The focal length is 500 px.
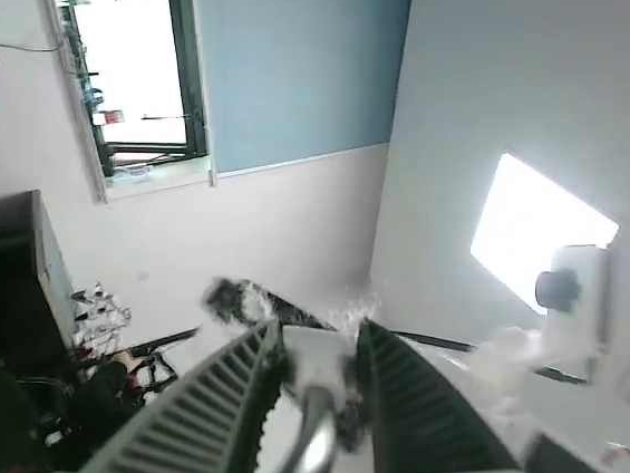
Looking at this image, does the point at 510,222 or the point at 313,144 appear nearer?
the point at 510,222

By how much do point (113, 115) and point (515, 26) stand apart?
162.9 centimetres

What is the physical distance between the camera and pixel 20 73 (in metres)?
1.91

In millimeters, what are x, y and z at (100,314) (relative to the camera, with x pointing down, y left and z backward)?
(383, 1057, -2530)

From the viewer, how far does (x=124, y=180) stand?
7.549ft

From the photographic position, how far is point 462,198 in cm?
231.0

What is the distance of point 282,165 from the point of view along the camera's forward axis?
2.59 meters

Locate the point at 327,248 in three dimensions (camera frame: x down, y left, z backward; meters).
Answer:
(0.071, -0.075, -3.059)

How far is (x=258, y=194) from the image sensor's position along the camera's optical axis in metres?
2.63

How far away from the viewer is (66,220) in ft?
7.50

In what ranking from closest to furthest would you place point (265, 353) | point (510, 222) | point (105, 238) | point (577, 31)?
point (265, 353) → point (577, 31) → point (510, 222) → point (105, 238)

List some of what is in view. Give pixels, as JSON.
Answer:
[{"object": "small white plug", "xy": [313, 356]}]

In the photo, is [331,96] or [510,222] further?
[331,96]

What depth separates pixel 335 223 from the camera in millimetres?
2975

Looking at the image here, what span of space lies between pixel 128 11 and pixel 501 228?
1697mm

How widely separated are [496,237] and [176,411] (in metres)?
2.13

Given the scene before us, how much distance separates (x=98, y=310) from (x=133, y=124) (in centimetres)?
95.0

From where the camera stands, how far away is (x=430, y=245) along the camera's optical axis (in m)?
2.63
